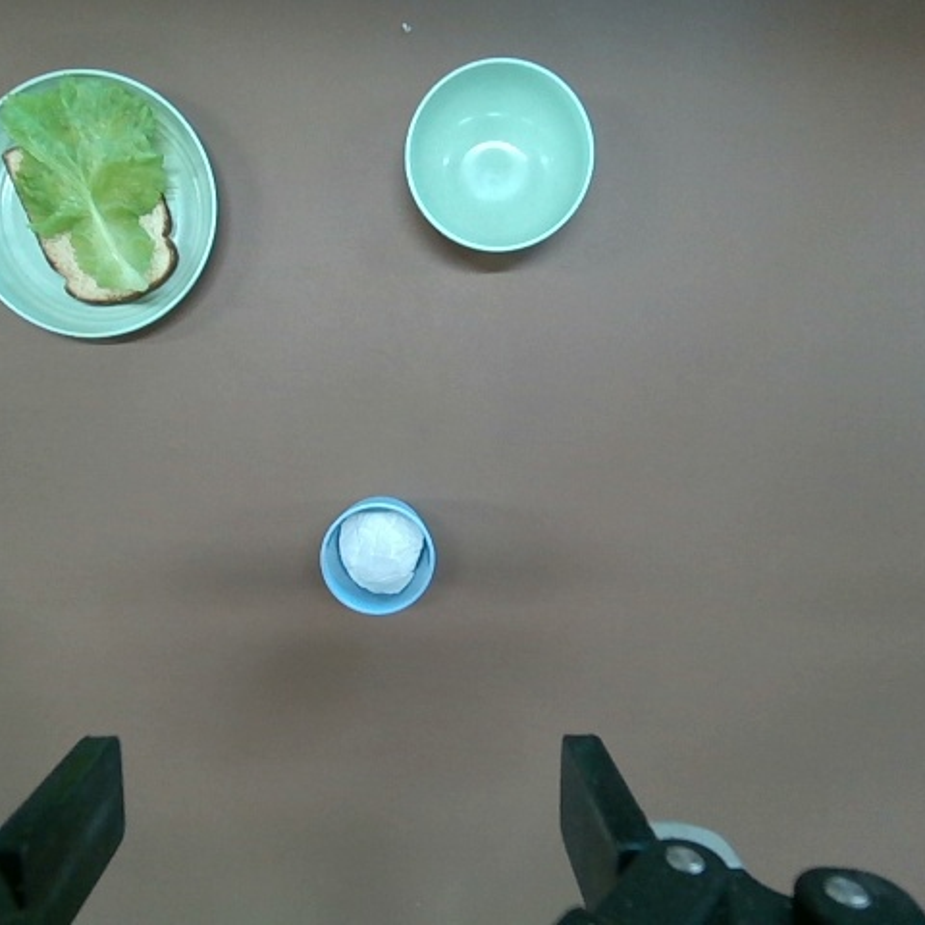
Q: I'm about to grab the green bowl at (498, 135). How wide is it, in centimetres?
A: Close to 13 cm.
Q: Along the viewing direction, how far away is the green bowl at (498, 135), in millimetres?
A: I'd say 566 mm.
